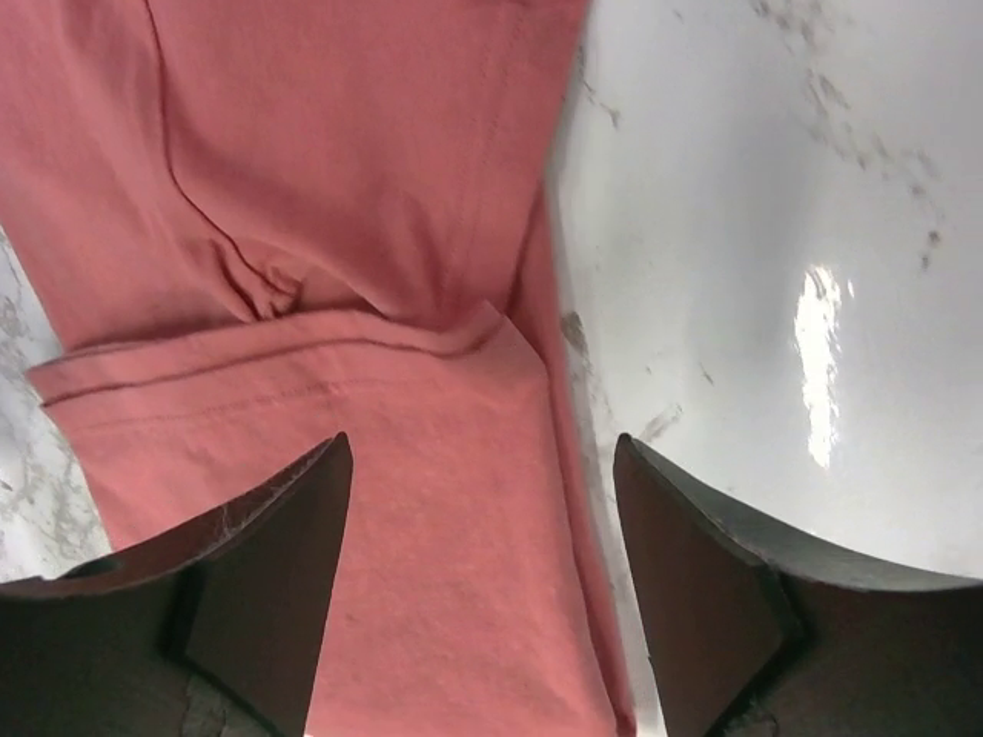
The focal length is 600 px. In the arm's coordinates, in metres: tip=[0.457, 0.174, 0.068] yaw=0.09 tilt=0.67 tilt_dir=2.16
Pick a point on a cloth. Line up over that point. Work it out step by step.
Cloth: at (274, 218)
Where the gripper would land: (524, 406)
Offset right in the image ≈ -0.077 m
Offset up in the image ≈ 0.054 m
Image right, in the arm's axes = (cos(yaw), sin(yaw)) = (cos(0.09), sin(0.09)) = (0.996, 0.090)
Image up, in the arm's axes = (-sin(yaw), cos(yaw)) = (-0.090, 0.996)
Move = offset right · image right + offset up · image up = -0.077 · (0.996, 0.090) + 0.054 · (-0.090, 0.996) = (-0.082, 0.047) m
New position = tip + move = (0.457, 0.174) + (-0.082, 0.047) = (0.375, 0.221) m
Distance to move = √((-0.082)² + 0.047²) = 0.095 m
Lined up to begin with (within 0.02 m)? 0.095 ≥ 0.02, so no
